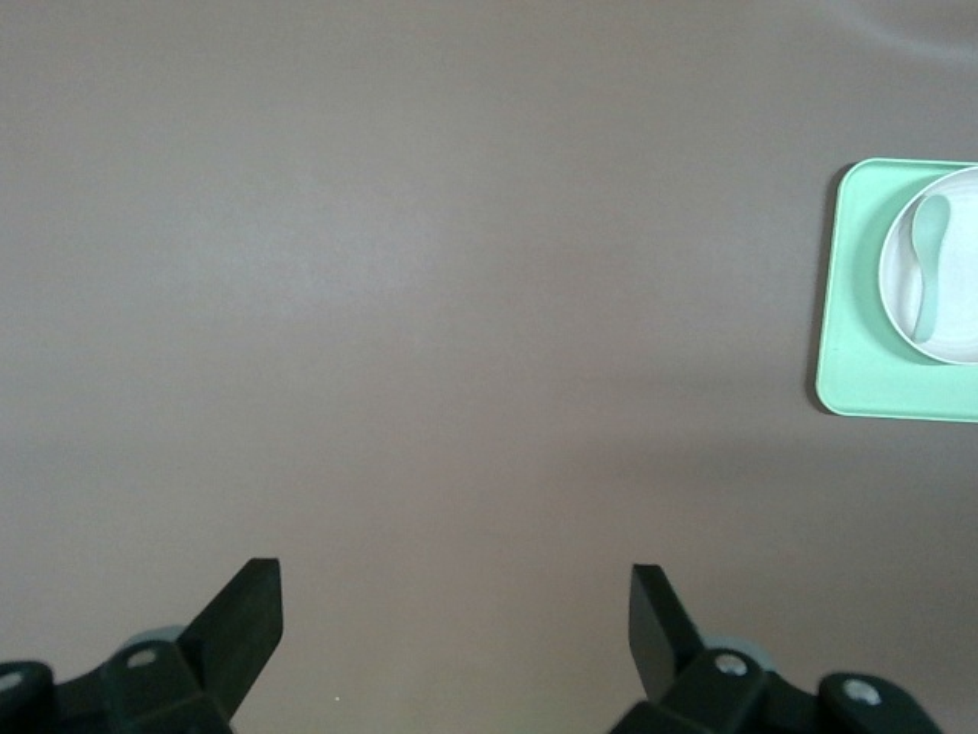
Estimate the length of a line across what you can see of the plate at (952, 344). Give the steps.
True span ≈ 17.1 cm
Edges: (928, 185), (928, 355)
Apparent span = 355 − 185 = 170 px
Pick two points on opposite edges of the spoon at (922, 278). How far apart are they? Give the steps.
True span ≈ 14.9 cm
Edges: (914, 341), (934, 194)
Apparent span = √((934 − 914)² + (341 − 194)²) = 148 px
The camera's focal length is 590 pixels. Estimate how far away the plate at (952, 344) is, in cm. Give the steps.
Distance = focal length × true span ÷ apparent span = 590 × 17.1 ÷ 170 = 59.3 cm
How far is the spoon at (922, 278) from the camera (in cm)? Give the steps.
Distance = focal length × true span ÷ apparent span = 590 × 14.9 ÷ 148 = 59.4 cm
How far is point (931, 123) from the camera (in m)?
0.601
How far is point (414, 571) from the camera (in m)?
0.670
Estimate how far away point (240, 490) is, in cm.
66.4
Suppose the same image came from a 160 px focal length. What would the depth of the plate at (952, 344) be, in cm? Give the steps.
Distance = focal length × true span ÷ apparent span = 160 × 17.1 ÷ 170 = 16.1 cm
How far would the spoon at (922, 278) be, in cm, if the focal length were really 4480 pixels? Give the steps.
Distance = focal length × true span ÷ apparent span = 4480 × 14.9 ÷ 148 = 451.0 cm
